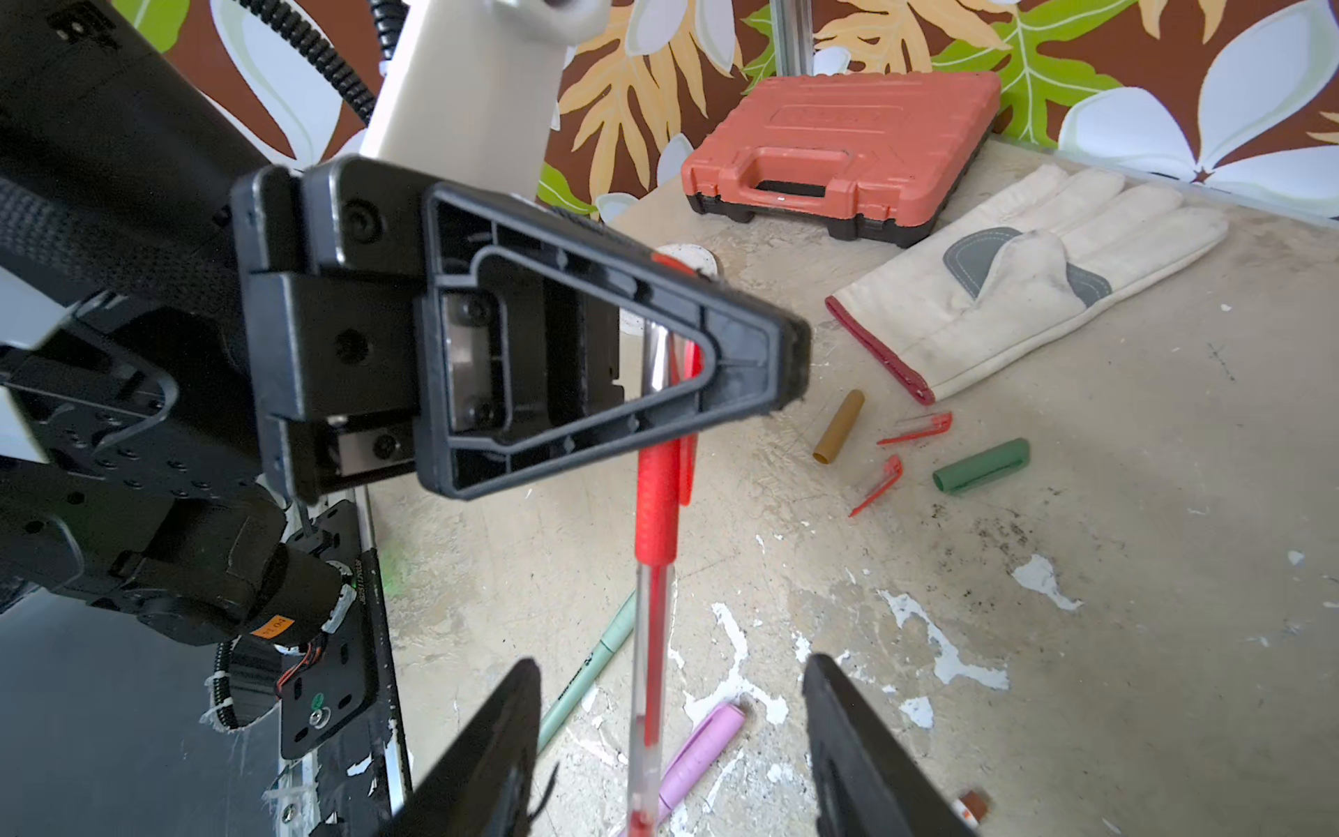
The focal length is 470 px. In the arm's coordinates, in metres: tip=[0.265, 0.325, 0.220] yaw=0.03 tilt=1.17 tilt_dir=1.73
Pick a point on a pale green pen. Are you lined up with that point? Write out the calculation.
Pale green pen: at (621, 629)
Spot straight below the gripper: (780, 776)
Offset right in the picture ≈ -0.091 m
Offset up in the picture ≈ 0.073 m
Picture right, in the arm's axes = (cos(yaw), sin(yaw)) = (cos(0.03), sin(0.03)) = (1.000, 0.030)
Picture up, in the arm's axes = (-sin(yaw), cos(yaw)) = (-0.030, 1.000)
Move = offset right × picture right + offset up × picture up = -0.091 × (1.000, 0.030) + 0.073 × (-0.030, 1.000) = (-0.093, 0.070) m
Target = tip + move = (0.265, 0.325) + (-0.093, 0.070) = (0.172, 0.395) m
Distance to move = √((-0.093)² + 0.070²) = 0.116 m
Lined up (within 0.02 m)? 0.116 ≥ 0.02, so no
